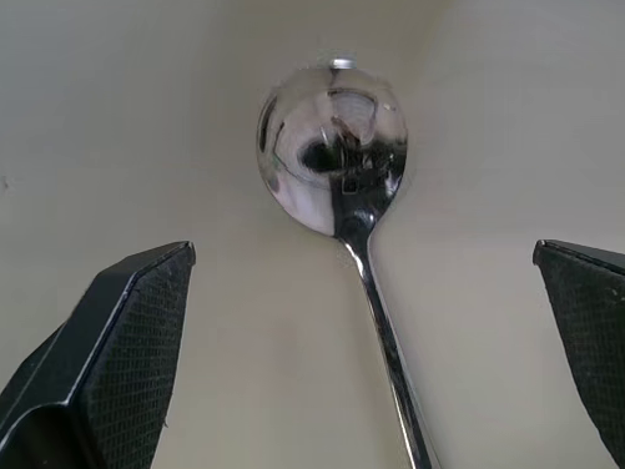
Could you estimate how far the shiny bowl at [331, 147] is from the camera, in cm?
Roughly 14.1 cm.
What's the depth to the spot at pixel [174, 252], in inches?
About 3.7 in from the camera.
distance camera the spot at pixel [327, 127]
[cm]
The spot at pixel [327, 127] sits about 14.2 cm away.
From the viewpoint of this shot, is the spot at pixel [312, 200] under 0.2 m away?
Yes
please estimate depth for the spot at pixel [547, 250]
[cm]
Roughly 9.9 cm from the viewpoint.
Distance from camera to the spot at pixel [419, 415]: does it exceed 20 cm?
No
